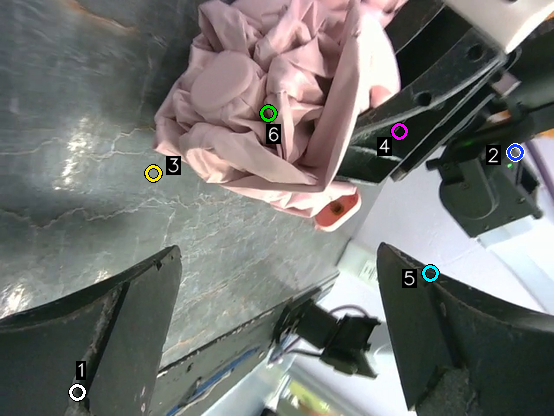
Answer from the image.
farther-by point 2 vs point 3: 0.13 m
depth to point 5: 0.10 m
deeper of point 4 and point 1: Point 4
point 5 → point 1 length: 0.10 m
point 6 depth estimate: 0.12 m
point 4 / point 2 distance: 0.13 m
